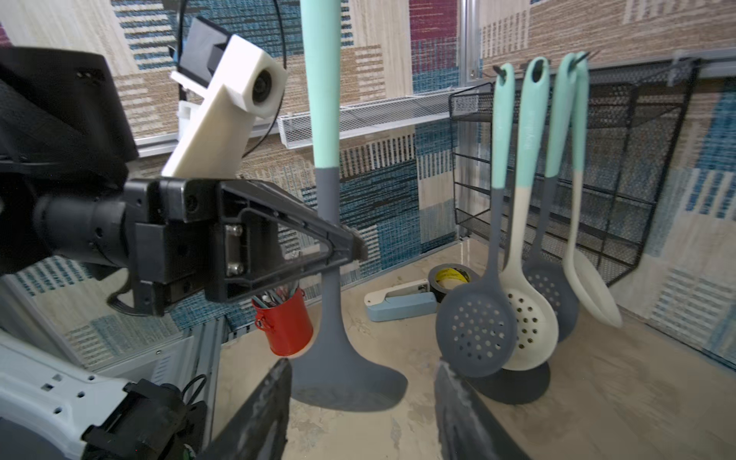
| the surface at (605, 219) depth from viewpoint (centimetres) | 47.9 |
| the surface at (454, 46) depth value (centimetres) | 63.9 |
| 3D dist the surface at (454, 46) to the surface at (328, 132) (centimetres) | 66.3 |
